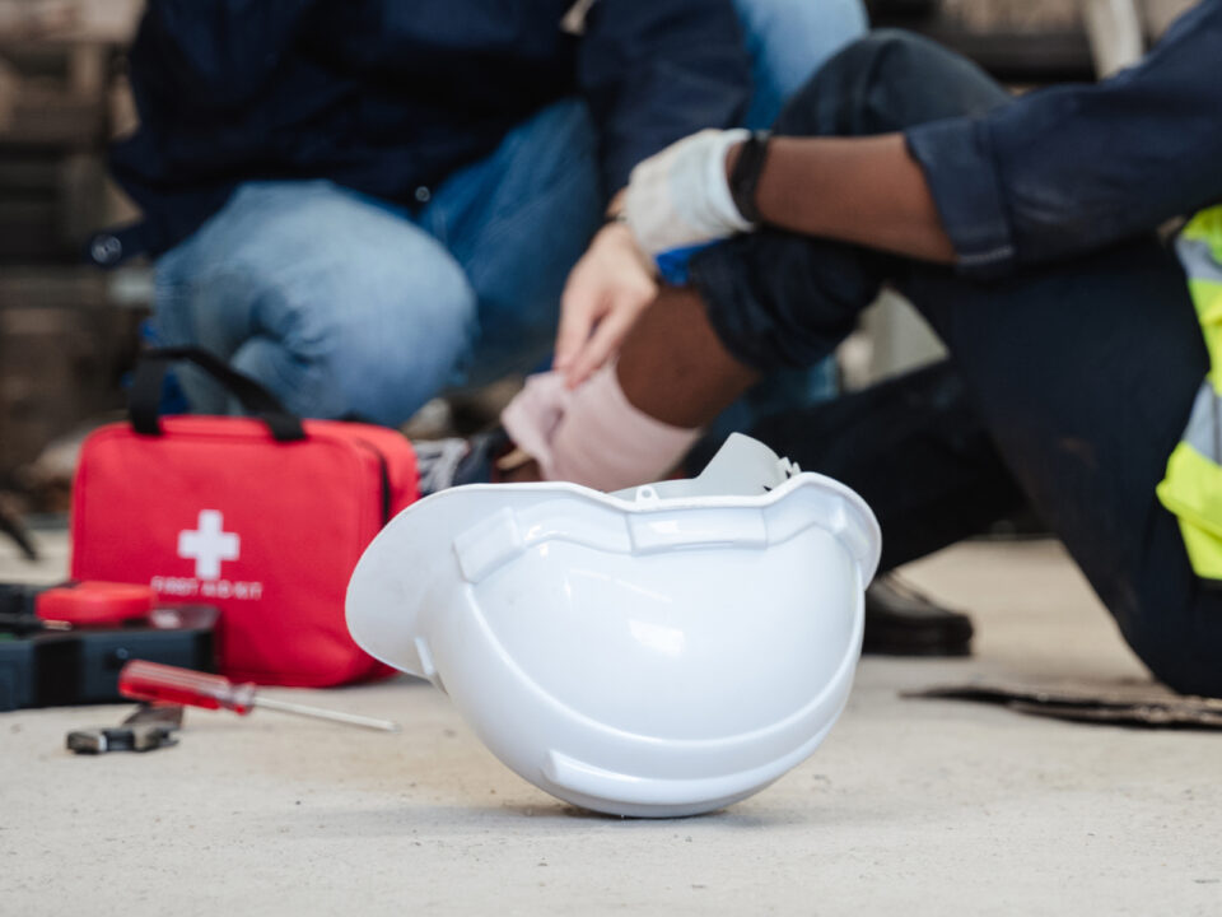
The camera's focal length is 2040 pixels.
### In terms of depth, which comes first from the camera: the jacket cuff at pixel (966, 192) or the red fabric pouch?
jacket cuff

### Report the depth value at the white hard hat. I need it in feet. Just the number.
3.4

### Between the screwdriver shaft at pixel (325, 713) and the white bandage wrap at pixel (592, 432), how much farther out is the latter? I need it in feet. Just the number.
0.7

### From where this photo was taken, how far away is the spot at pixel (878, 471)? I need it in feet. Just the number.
5.2

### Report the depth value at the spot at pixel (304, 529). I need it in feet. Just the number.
5.0

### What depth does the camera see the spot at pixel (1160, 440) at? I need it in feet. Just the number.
4.2

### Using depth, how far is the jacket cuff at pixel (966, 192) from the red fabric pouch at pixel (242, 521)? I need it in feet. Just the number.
1.9

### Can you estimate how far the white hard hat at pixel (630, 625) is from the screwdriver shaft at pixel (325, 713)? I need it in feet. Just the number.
1.1

